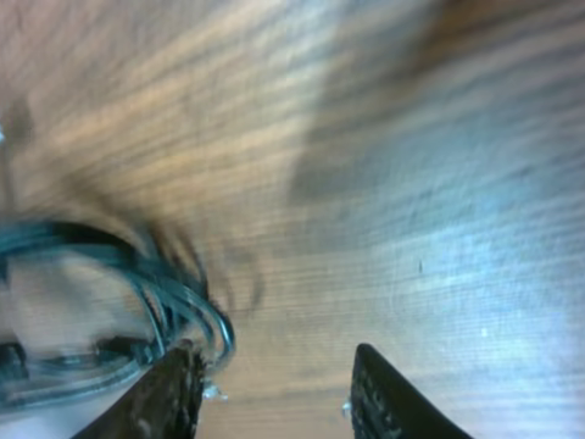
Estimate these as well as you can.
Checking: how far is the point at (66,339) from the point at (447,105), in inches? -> Approximately 11.6in
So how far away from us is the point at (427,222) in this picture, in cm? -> Approximately 13.2cm
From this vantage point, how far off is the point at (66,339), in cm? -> Approximately 28.2cm
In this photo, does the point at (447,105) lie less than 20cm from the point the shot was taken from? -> Yep
